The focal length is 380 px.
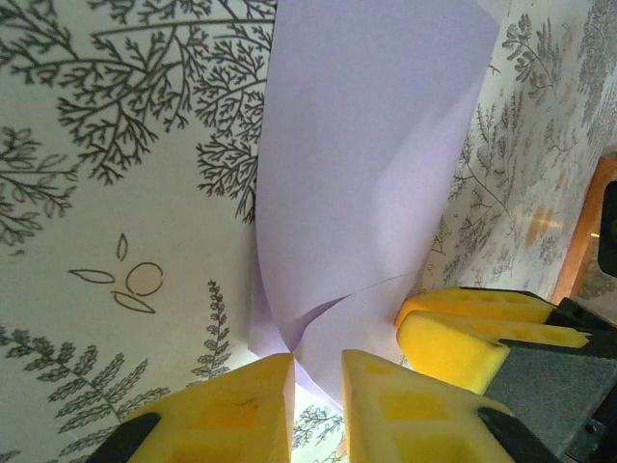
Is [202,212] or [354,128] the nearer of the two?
[202,212]

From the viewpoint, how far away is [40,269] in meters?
0.060

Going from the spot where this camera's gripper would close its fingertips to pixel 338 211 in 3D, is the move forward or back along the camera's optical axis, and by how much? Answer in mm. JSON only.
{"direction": "forward", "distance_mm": 18}

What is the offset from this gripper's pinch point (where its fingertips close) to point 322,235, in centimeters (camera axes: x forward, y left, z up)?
(1.7, -0.1, 3.3)

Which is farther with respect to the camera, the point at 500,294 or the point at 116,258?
the point at 500,294

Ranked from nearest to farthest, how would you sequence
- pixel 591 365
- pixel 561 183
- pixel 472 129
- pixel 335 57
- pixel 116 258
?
1. pixel 116 258
2. pixel 335 57
3. pixel 591 365
4. pixel 472 129
5. pixel 561 183

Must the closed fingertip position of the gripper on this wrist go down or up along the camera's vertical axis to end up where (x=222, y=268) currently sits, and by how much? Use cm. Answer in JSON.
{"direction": "up", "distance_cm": 2.6}

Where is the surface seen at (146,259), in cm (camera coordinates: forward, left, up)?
(7.3, 3.2, -0.5)

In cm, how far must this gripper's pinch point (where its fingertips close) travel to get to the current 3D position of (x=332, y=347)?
4.0

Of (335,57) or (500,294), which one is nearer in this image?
(335,57)

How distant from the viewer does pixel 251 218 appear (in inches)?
3.50

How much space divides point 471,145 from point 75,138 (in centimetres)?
15.5

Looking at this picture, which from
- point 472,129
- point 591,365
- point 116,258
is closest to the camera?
point 116,258

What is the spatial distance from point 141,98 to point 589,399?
0.151 m

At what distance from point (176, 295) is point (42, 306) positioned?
0.024m

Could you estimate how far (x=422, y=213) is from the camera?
0.152 m

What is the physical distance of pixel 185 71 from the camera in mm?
67

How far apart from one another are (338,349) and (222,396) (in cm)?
7.2

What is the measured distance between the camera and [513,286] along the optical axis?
1.040 feet

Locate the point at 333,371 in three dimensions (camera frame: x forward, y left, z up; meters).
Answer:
(0.137, -0.008, -0.051)

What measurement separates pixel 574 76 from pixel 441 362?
0.771 ft

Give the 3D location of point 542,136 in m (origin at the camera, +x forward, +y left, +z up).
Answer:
(0.243, -0.150, 0.062)

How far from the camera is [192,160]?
74 millimetres

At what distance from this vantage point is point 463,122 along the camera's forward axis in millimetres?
153

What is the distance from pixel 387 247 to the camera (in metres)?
0.139

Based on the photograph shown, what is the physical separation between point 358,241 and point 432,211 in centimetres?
4.9

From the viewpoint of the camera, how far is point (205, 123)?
0.073 meters
